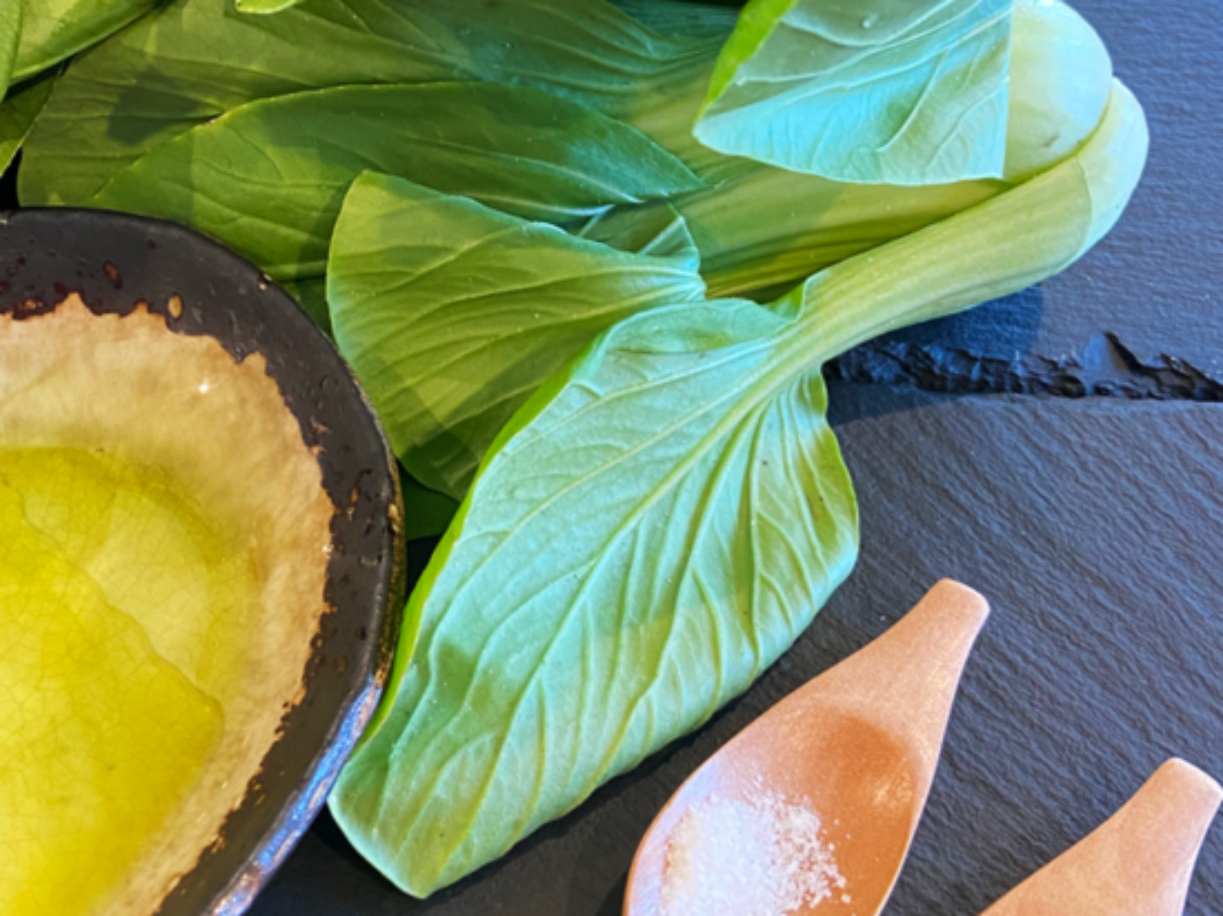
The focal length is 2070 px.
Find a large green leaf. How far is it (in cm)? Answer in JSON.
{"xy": [661, 532], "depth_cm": 32.7}
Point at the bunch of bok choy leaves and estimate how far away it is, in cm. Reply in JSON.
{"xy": [488, 1], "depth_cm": 34.0}
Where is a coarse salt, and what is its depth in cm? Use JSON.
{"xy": [743, 874], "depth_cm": 32.0}
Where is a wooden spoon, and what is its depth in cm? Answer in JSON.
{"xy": [828, 779], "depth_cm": 33.0}
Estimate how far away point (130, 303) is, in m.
0.349
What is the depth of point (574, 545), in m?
0.316
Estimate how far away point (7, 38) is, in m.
0.333
